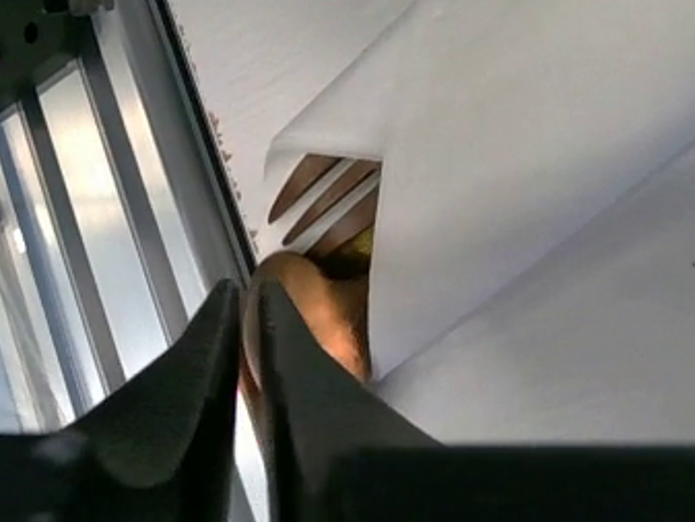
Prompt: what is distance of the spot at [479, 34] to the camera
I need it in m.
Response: Roughly 0.168 m from the viewpoint.

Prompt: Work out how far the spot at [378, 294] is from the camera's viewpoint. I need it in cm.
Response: 17.6 cm.

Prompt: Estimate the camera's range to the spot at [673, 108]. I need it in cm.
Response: I'd estimate 15.7 cm.

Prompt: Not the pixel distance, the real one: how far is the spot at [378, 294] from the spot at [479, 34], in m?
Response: 0.058 m

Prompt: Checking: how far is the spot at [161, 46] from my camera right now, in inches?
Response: Roughly 8.7 in.

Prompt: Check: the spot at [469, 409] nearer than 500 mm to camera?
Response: yes

